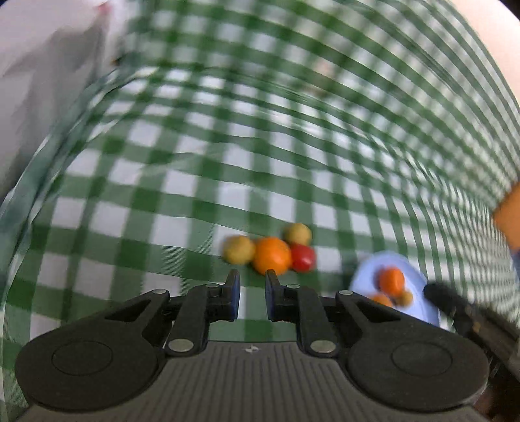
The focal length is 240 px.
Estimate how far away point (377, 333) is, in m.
0.06
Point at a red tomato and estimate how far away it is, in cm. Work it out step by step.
Pixel: (304, 257)
Edge pixels: (303, 245), (303, 272)
Span in the image = 272 - 245 = 27 px
Physical span ≈ 2.8 cm
Distance = focal length · physical span / span in the image = 240 · 2.8 / 27 = 24.9 cm
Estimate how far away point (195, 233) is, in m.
0.22
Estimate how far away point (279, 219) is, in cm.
27.3
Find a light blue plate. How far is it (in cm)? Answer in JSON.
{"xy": [363, 283], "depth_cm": 26.2}
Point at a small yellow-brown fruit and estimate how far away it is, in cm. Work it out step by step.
Pixel: (239, 248)
Edge pixels: (223, 250), (254, 250)
Span in the image = 254 - 223 = 31 px
Physical span ≈ 2.9 cm
Distance = focal length · physical span / span in the image = 240 · 2.9 / 31 = 22.5 cm
